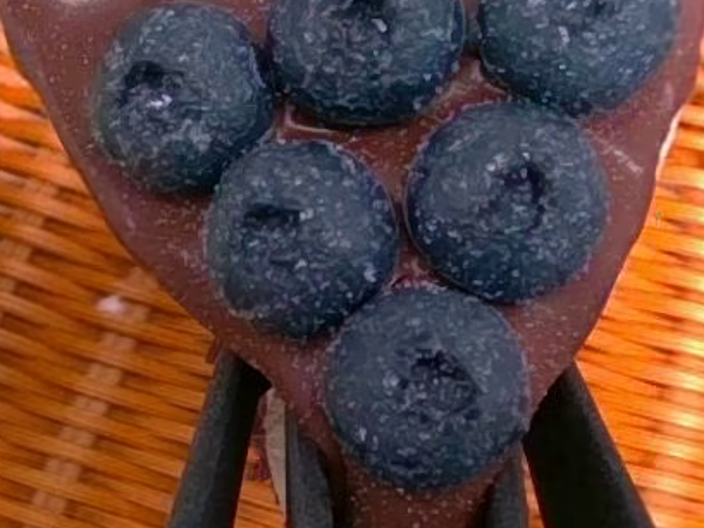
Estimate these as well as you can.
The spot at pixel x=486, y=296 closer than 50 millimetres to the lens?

No.

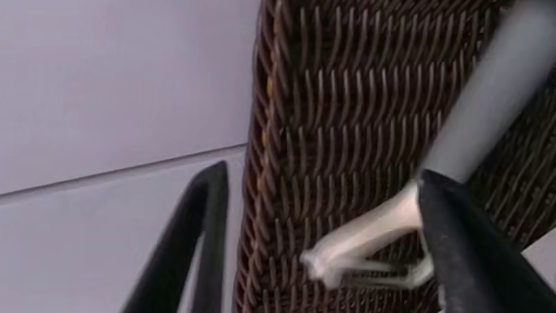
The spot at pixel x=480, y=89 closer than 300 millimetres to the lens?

Yes.

